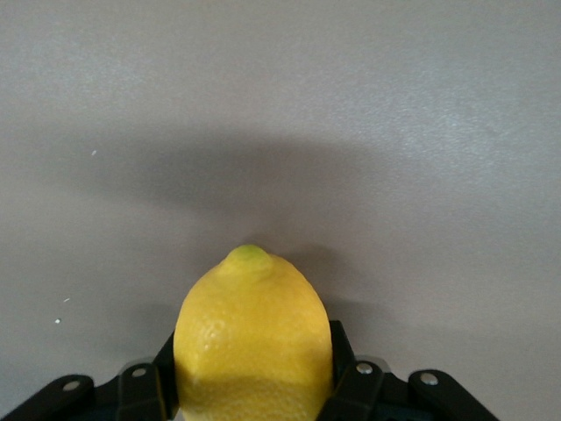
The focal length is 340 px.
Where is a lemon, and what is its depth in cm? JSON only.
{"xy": [252, 337], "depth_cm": 10.8}
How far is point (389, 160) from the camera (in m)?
0.149
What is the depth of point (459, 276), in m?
0.155
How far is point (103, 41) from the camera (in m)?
0.156
